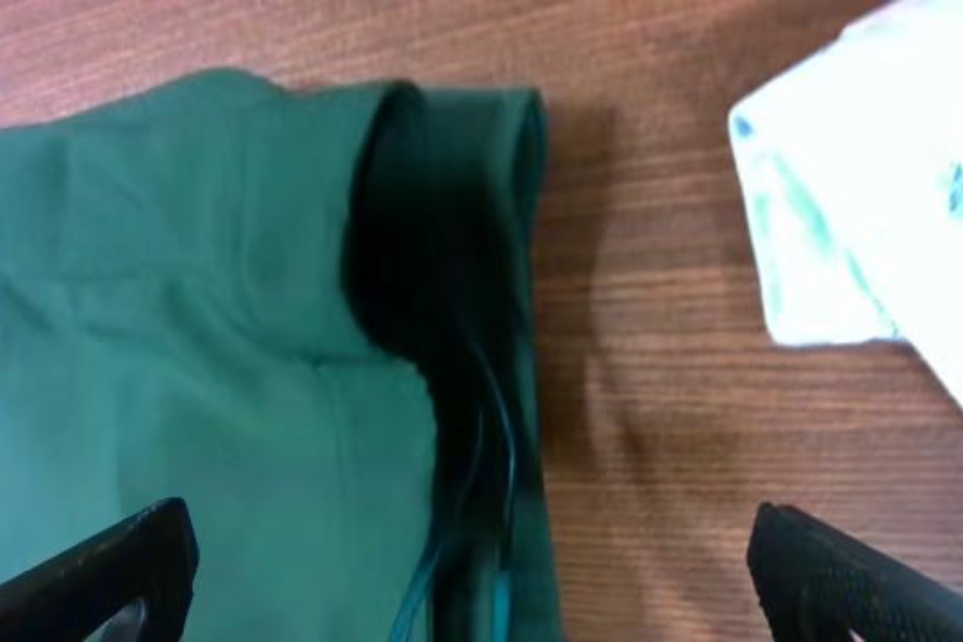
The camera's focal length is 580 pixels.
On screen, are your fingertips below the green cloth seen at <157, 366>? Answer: yes
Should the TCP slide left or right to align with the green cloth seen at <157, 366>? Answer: left
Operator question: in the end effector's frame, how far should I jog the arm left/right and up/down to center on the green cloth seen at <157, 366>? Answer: 0.108 meters to the left and 0.021 meters down
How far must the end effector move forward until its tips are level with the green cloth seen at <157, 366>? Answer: 0.092 meters
